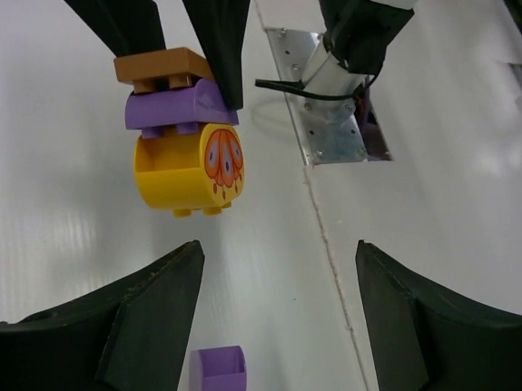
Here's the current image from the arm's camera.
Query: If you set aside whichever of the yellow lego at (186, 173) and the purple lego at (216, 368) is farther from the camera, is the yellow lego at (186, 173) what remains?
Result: yes
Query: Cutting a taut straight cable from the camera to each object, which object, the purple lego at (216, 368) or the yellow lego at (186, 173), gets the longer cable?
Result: the purple lego
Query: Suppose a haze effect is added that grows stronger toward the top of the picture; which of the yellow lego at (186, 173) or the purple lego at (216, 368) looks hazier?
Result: the yellow lego
